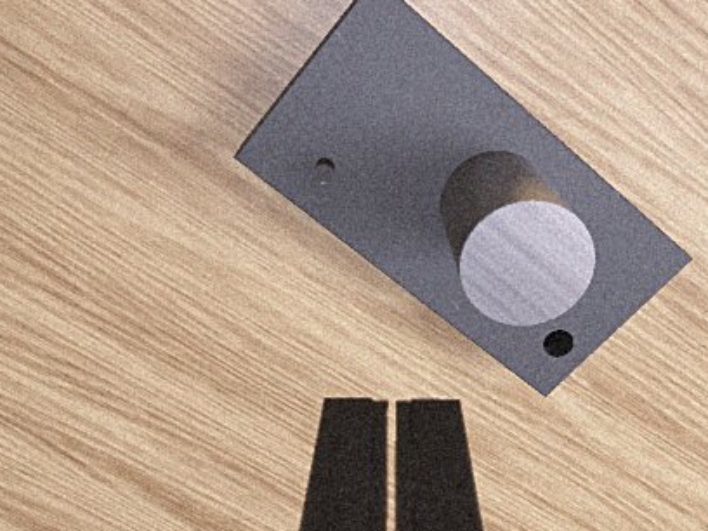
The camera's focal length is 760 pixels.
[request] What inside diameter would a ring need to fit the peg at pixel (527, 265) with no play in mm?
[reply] 28
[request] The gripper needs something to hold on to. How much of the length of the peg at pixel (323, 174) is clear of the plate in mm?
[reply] 7
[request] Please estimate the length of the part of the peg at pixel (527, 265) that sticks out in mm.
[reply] 41
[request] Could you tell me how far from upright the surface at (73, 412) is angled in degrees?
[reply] 90
